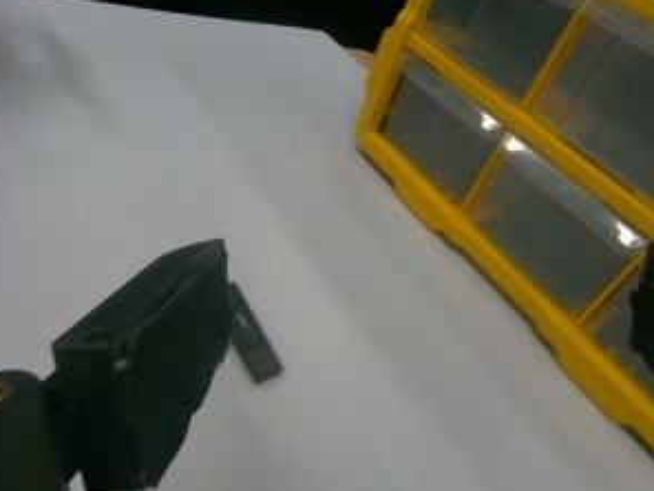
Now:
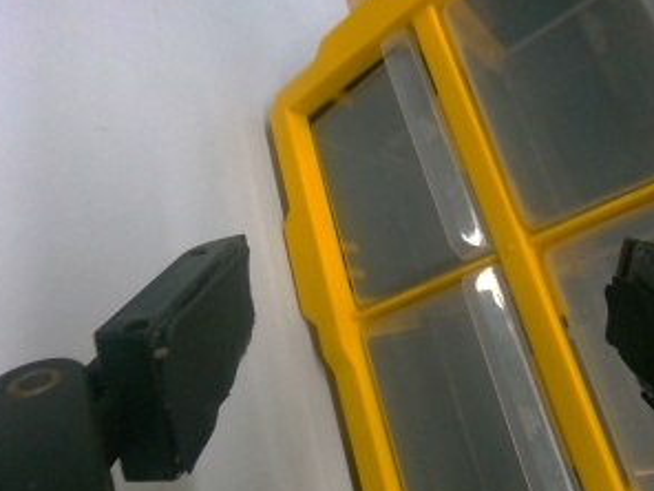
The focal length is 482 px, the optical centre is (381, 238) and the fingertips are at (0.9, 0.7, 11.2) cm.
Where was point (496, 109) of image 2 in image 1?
[474, 61]
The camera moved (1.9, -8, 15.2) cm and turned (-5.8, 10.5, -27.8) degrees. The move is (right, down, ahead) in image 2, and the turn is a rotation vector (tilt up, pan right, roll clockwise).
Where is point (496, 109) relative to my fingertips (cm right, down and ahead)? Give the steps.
Same point in image 1: (474, 61)
Lens distortion: small
Without the rotation = (474, 61) rotated by (5.8, -10.5, 27.8) degrees = (473, 56)
Disparity in y = 56 − 109 = -53 px
Pixels from centre = 56 − 238 = -182 px
Depth = (focal length × move down − pixels from centre × move ahead) / disparity = (482 × (-8) − (-182) × 15.2) / (-53) = (-3856 − (-2766.4)) / (-53) = -1089.6 / (-53) = 20.6 cm
Right of the camera = (x − centre x) × depth / focal length = (496 − 381) × 20.6 / 482 = 4.9 cm
Down from the camera = (y − centre y) × depth / focal length = (109 − 238) × 20.6 / 482 = -5.5 cm
Offset = (right, down, depth) − fingertips = (4.9, -5.5, 20.6) − (0.9, 0.7, 11.2) = (4.0, -6.2, 9.4) cm
Between the fingers? no
